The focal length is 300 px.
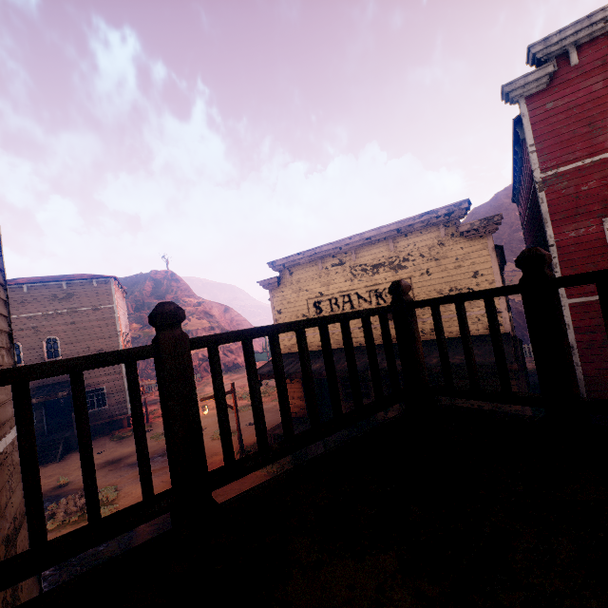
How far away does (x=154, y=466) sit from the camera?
14562 mm

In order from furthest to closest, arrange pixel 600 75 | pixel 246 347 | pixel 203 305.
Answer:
pixel 203 305
pixel 600 75
pixel 246 347

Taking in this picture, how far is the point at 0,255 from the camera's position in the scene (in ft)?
13.6

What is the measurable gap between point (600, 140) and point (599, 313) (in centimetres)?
503

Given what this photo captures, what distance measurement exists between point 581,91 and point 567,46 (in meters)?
1.43

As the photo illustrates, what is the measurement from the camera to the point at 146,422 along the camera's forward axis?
22.6 metres

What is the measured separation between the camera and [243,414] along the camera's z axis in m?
21.0

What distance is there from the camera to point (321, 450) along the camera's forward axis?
40.4 feet

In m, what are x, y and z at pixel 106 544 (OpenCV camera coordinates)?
(-6.03, 7.37, 9.30)

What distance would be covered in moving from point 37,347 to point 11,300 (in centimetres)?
344

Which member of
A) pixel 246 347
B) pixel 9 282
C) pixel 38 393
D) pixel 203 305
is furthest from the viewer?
pixel 203 305

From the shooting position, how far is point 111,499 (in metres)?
12.0

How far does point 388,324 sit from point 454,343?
933 cm

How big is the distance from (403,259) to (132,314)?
56.3 metres

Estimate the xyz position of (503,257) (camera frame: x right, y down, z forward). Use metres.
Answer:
(9.03, -2.09, 13.80)

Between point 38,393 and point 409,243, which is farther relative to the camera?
point 38,393

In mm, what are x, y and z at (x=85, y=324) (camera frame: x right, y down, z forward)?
(-15543, 1450, 21578)

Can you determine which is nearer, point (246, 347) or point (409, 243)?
point (246, 347)

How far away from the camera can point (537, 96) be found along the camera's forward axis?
9516mm

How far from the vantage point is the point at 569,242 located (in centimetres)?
925

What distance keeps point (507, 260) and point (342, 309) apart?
38.9 metres

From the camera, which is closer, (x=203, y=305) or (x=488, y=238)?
(x=488, y=238)

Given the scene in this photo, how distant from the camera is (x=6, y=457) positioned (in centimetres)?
326
